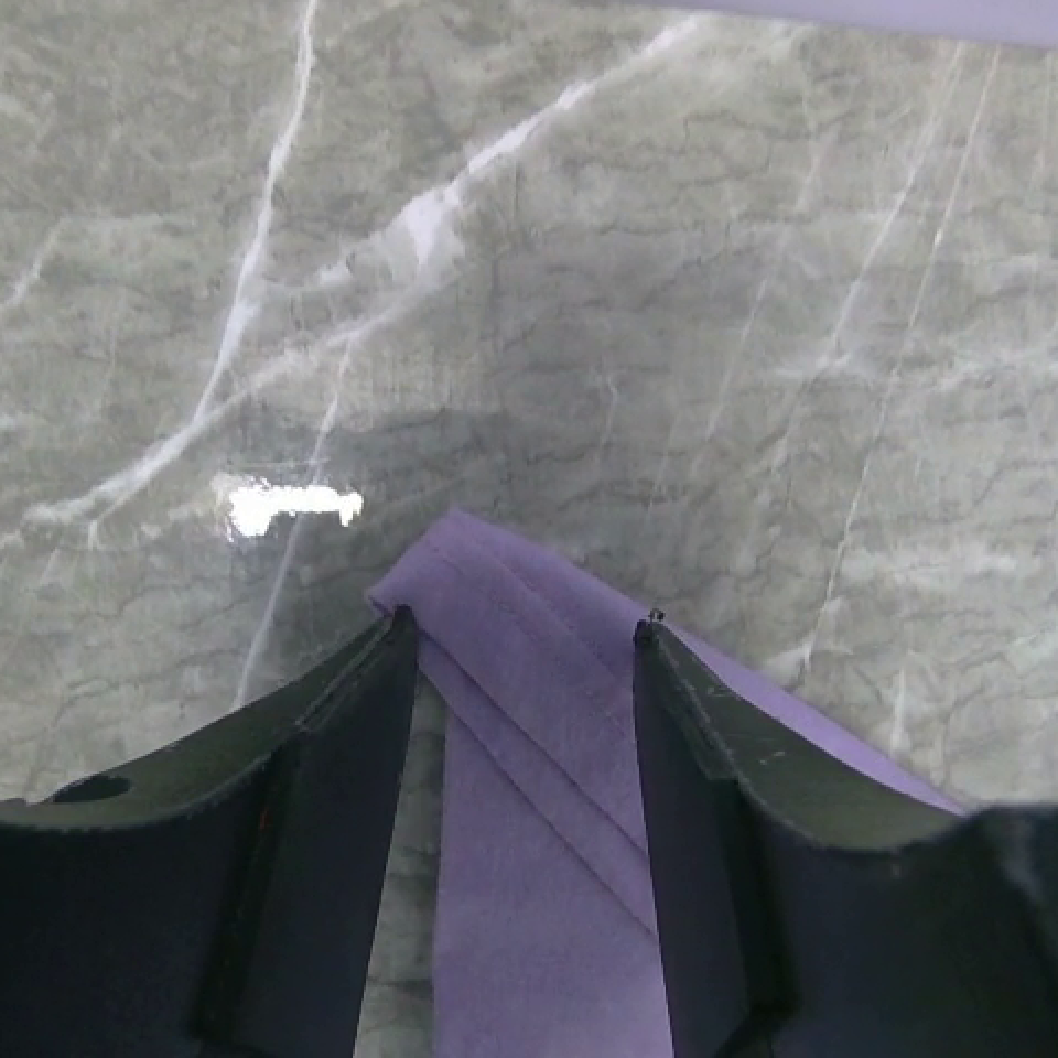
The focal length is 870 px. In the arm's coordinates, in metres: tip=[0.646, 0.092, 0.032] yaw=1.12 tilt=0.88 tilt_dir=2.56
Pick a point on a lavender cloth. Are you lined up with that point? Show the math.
Lavender cloth: pixel (547, 970)
Going straight down, the gripper lands at: (516, 630)
Offset right in the picture ≈ 0.008 m
Offset up in the picture ≈ -0.066 m
Picture right, in the arm's axes = (cos(yaw), sin(yaw)) = (cos(1.12), sin(1.12)) = (0.436, 0.900)
Picture up, in the arm's axes = (-sin(yaw), cos(yaw)) = (-0.900, 0.436)
Move = offset right × picture right + offset up × picture up = 0.008 × (0.436, 0.900) + (-0.066) × (-0.900, 0.436) = (0.063, -0.022) m
Target = tip + move = (0.646, 0.092) + (0.063, -0.022) = (0.709, 0.070) m
Distance to move = √(0.063² + (-0.022)²) = 0.067 m
Lined up (within 0.02 m)? 0.067 ≥ 0.02, so no
